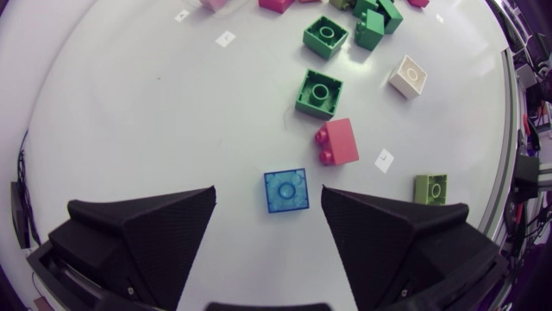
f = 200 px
What width must the gripper clear to close on the blue brick at (285, 181)?
[A] 31 mm
[B] 66 mm
[C] 143 mm
Answer:
A
At what distance from the camera does the magenta brick at (334, 137) appear?
[A] 198 mm
[B] 132 mm
Answer:
B
